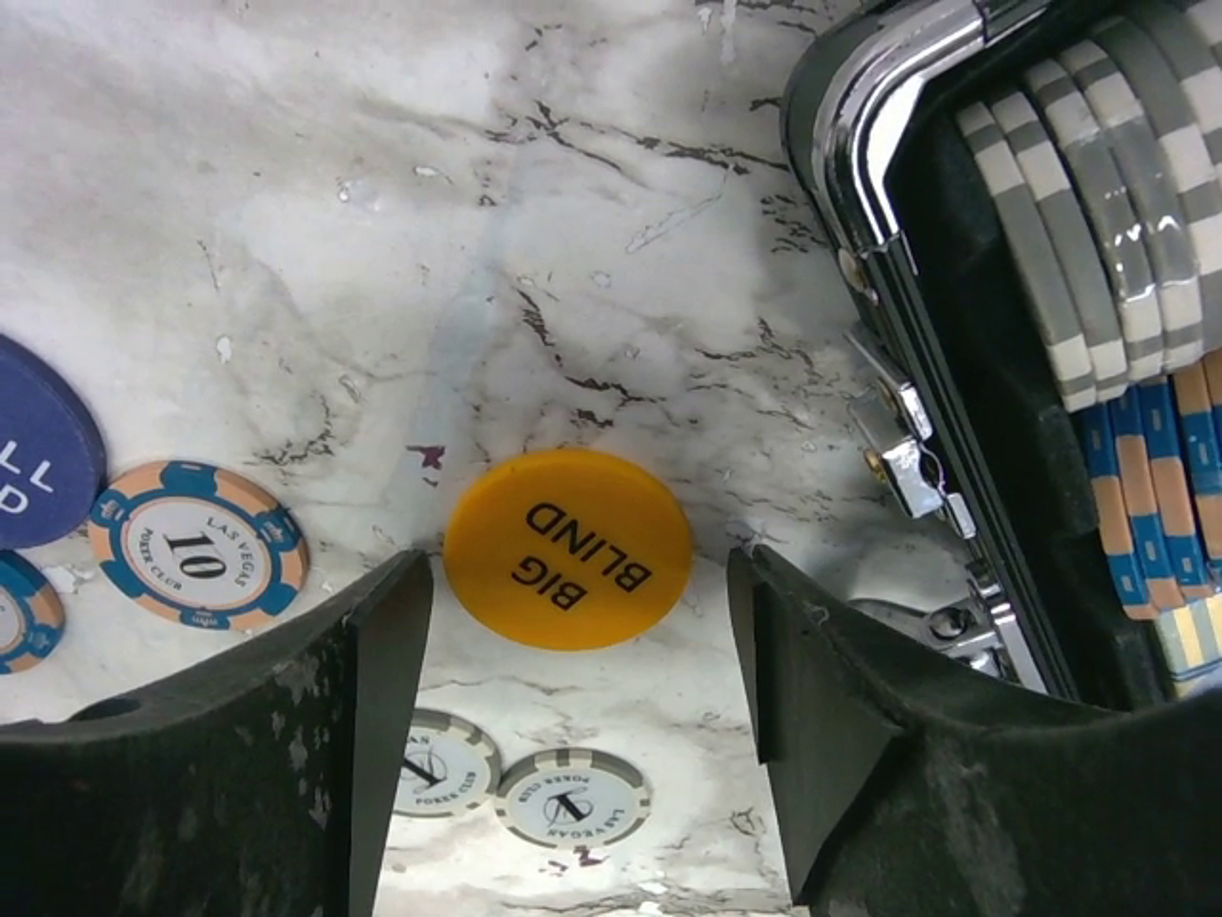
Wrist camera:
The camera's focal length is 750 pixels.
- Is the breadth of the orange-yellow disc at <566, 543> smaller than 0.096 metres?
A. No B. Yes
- B. Yes
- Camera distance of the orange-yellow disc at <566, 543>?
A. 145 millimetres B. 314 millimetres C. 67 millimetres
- A. 145 millimetres
